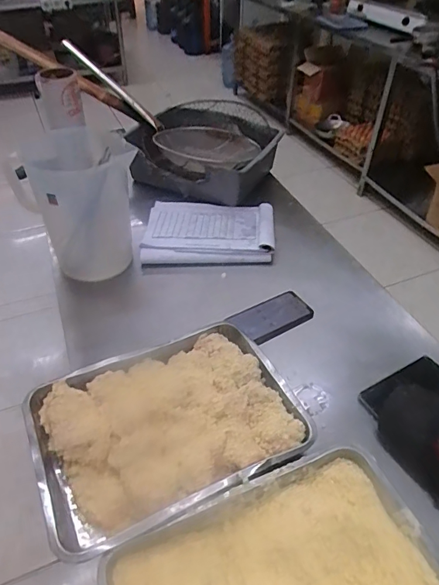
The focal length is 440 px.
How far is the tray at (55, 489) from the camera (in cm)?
66.7
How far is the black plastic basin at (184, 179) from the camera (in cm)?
122.8
